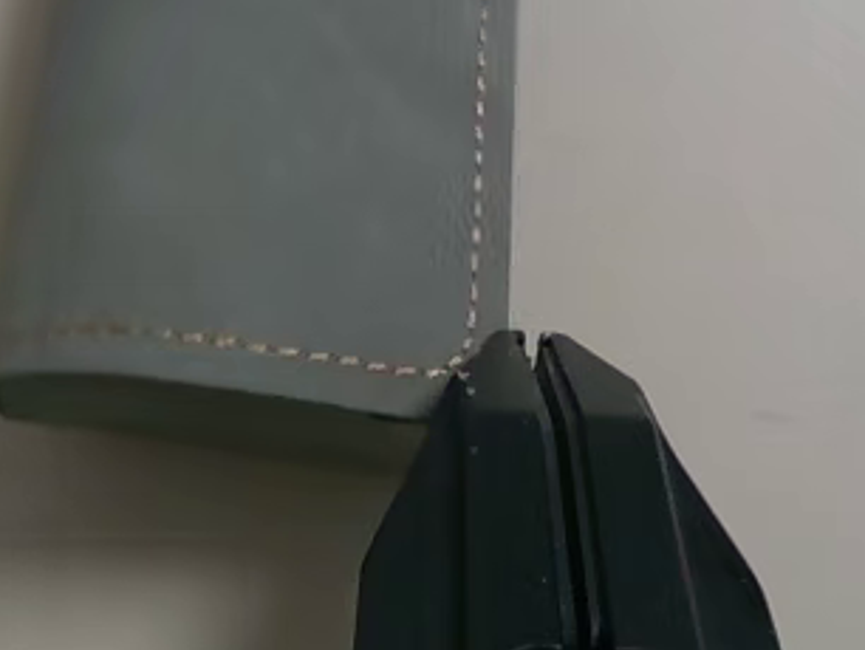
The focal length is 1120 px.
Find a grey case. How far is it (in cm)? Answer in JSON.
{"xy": [264, 247], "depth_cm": 12.5}
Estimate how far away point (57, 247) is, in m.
0.129
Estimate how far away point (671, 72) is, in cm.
19.1
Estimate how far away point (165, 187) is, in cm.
12.5
